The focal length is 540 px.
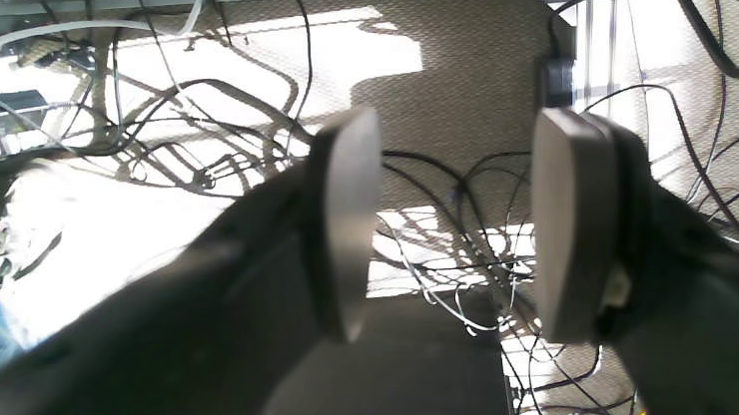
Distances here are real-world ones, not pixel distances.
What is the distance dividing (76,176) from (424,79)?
53.6 centimetres

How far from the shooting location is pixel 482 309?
0.801 meters

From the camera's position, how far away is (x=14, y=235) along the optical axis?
915 millimetres

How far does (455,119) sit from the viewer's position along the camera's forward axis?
744mm

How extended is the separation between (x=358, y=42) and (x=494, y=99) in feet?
0.652

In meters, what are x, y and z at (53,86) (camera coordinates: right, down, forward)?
(-0.428, -0.169, 0.828)

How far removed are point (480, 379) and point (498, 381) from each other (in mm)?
22

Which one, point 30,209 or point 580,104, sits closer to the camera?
point 580,104

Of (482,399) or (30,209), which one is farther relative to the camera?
(30,209)

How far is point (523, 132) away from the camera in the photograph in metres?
0.730

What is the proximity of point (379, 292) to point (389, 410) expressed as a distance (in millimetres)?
268

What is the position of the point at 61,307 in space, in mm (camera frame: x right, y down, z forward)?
(-450, 148, 906)

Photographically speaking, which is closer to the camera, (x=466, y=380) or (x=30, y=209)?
(x=466, y=380)

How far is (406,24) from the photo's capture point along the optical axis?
27.93 inches

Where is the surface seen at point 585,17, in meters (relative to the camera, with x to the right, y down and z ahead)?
(0.266, -0.235, 0.627)

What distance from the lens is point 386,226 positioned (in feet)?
2.716

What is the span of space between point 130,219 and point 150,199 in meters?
0.051

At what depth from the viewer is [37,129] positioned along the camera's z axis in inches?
33.54

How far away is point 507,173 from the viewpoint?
75.6cm

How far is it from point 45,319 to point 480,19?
74.4 centimetres

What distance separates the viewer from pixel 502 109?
0.724m
